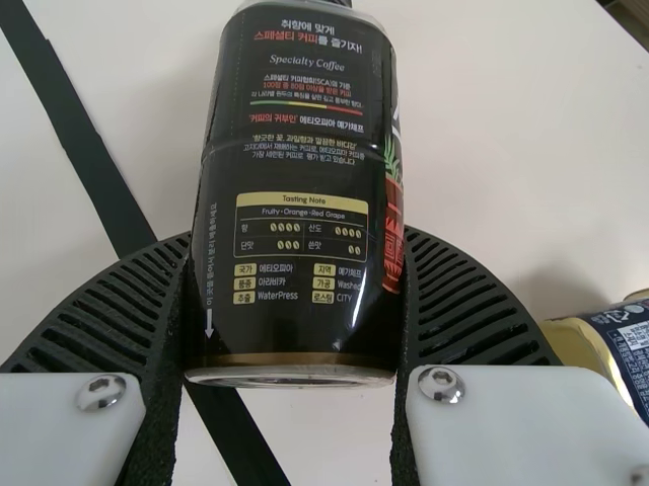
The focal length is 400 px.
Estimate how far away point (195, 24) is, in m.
0.242
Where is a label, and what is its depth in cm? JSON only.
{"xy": [623, 324], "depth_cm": 14.5}
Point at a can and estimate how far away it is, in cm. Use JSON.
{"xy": [296, 260], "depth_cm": 8.9}
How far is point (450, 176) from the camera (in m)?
0.220
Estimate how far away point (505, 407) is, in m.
0.059
